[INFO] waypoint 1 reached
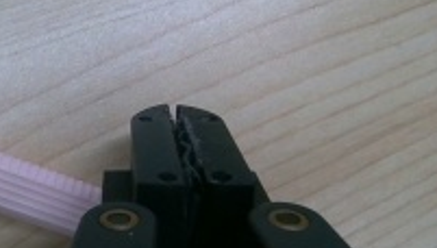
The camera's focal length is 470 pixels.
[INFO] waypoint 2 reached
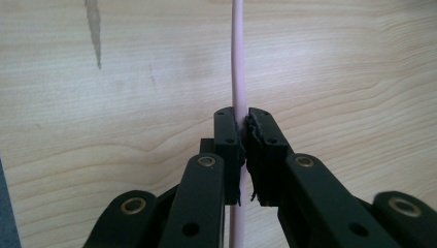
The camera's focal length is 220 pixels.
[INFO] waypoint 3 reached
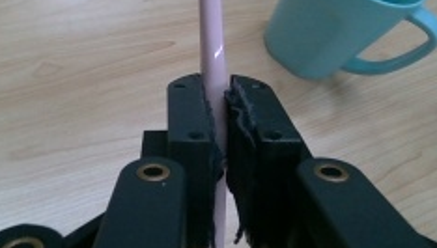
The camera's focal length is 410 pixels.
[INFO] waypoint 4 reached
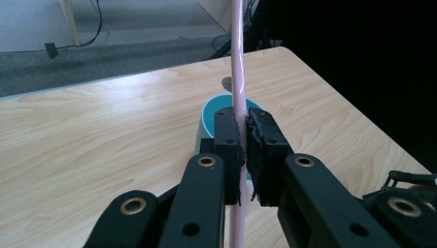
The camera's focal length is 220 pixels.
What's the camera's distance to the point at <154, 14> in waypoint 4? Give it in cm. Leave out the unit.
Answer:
180.2
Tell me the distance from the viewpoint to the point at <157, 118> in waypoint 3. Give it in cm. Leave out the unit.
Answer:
28.5
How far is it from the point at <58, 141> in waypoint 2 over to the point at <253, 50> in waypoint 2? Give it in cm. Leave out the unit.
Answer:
15.9
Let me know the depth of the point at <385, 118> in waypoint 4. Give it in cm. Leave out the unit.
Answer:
103.2
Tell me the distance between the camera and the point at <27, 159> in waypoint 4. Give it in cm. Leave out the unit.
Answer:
26.8
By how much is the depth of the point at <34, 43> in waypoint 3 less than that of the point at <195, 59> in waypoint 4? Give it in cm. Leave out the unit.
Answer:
128.7
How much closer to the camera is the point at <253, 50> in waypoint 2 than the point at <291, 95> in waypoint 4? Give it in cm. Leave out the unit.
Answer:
30.8
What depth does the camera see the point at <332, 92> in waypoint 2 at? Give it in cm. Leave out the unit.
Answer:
20.0
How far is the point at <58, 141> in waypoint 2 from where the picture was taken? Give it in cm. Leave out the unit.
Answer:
15.1
